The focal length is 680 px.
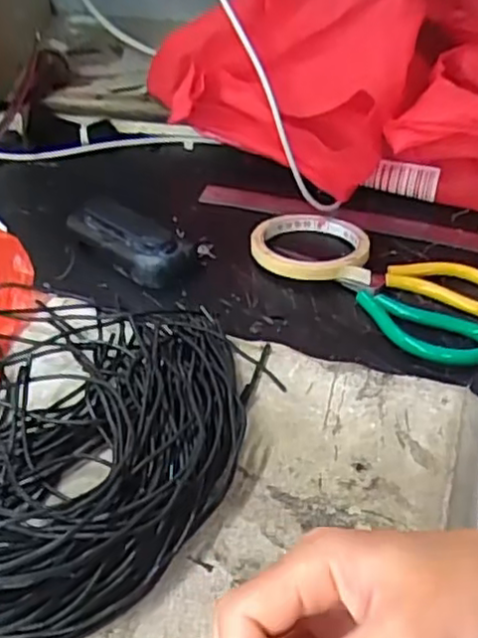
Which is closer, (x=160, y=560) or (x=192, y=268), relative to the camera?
(x=160, y=560)

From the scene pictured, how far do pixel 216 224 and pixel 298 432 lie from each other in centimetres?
27.9

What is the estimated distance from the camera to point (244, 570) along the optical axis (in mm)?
311

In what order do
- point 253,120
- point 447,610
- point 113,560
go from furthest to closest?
1. point 253,120
2. point 113,560
3. point 447,610

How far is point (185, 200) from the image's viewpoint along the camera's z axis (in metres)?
0.65

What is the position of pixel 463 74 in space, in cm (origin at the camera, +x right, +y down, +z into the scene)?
(19.2, -20.4, 59.5)

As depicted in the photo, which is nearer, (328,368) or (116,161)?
(328,368)

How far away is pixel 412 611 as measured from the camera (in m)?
0.19

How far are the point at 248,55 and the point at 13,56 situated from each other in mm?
363

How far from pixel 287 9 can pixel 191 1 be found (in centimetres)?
36.0

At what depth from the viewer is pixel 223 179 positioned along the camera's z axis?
688 mm

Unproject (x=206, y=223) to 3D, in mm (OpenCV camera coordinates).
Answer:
(-26, -79, 612)

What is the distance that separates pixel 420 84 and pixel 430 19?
0.06 m

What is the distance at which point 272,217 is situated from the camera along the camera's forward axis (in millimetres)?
595

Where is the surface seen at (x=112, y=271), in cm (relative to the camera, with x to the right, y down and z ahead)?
(-9.3, -3.2, 54.1)

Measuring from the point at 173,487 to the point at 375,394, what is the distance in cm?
14.5

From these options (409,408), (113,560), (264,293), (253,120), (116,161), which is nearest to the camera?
(113,560)

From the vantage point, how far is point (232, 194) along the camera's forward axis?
2.078ft

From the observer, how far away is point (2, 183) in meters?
0.65

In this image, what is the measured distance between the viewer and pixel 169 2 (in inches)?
35.60

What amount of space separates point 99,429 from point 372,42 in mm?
397

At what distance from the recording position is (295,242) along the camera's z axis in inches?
22.86
